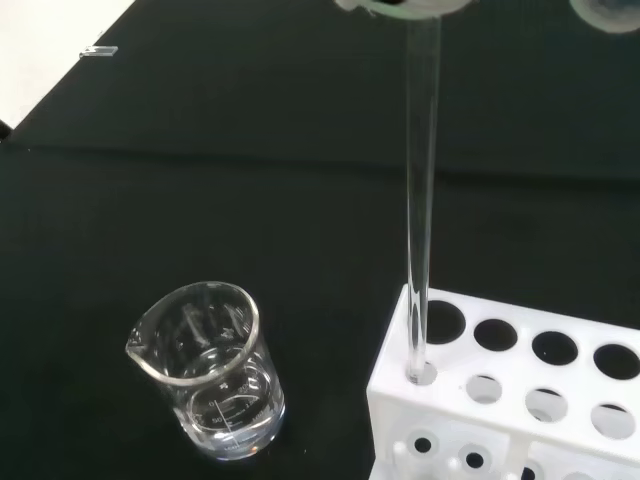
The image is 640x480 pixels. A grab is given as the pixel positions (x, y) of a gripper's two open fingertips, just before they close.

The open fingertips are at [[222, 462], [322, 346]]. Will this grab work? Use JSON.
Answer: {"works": false, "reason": "slips"}

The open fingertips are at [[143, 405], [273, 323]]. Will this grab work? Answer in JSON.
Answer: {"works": true}

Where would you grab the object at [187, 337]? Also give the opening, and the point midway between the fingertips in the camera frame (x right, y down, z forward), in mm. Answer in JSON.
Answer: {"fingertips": [[131, 399], [278, 325]], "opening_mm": 90, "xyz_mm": [-65, 69, 349]}

